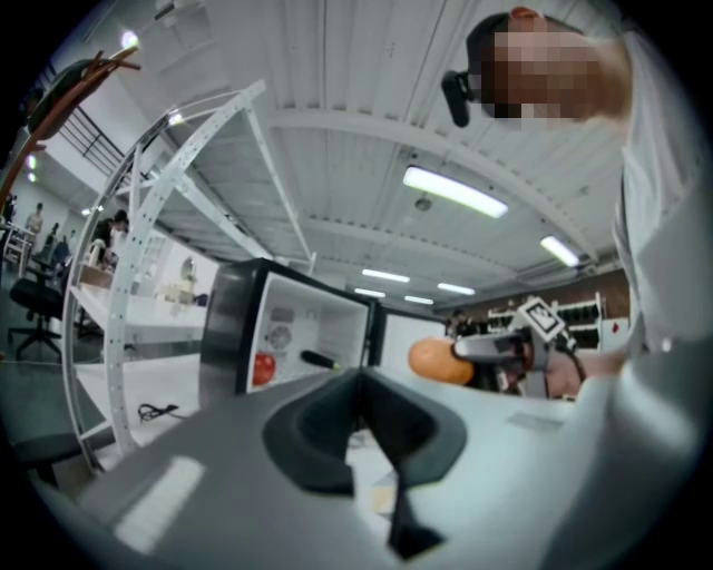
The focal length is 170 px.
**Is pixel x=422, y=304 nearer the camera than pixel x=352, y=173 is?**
No

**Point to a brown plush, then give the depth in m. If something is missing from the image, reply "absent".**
absent

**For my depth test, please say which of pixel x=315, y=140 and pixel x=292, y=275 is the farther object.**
Pixel x=315, y=140

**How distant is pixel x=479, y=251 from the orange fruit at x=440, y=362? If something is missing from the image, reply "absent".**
3.69 m

